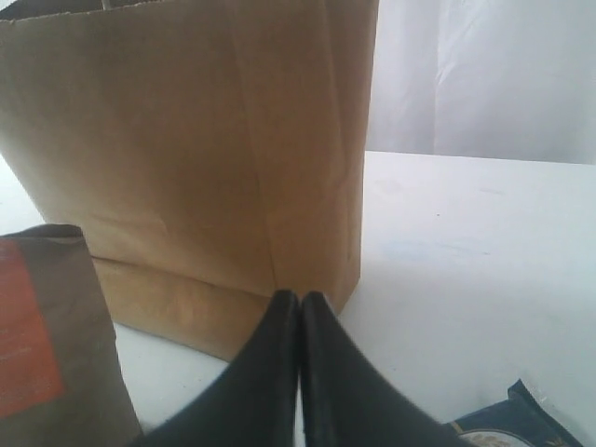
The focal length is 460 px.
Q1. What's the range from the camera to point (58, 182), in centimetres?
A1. 34.2 centimetres.

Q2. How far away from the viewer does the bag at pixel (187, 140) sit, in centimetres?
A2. 26.5 centimetres.

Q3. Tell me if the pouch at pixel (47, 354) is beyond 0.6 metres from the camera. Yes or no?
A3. No.

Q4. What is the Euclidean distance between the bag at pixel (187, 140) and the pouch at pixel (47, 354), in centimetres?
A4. 13.2 centimetres.

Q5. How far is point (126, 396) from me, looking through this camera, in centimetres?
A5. 26.6 centimetres.

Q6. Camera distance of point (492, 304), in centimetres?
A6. 40.4 centimetres.

